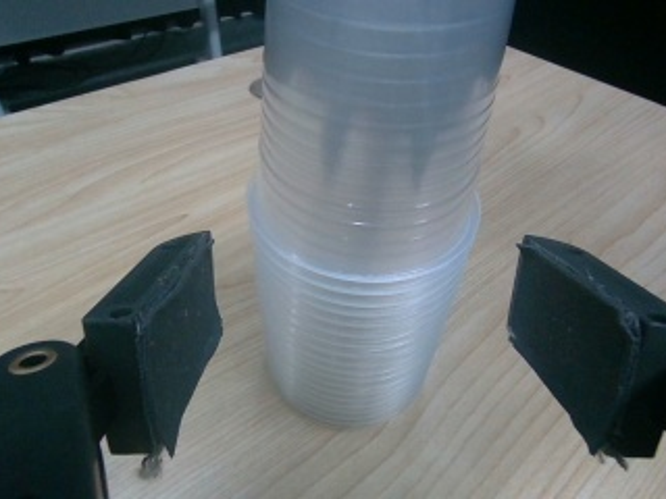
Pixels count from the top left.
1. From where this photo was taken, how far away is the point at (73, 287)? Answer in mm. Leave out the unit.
225
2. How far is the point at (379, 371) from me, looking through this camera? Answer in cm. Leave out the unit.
14.9
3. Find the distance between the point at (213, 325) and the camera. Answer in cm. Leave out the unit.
9.8
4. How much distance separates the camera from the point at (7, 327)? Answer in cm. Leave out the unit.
20.7
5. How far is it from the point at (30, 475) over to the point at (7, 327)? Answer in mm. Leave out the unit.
204
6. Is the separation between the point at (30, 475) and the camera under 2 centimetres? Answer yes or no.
no
